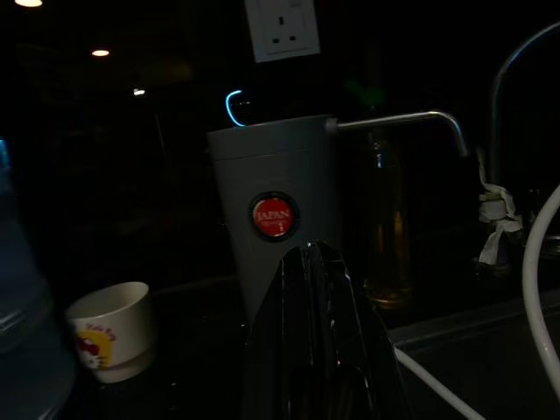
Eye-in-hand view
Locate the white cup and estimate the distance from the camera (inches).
x=108, y=329, 14.0 inches

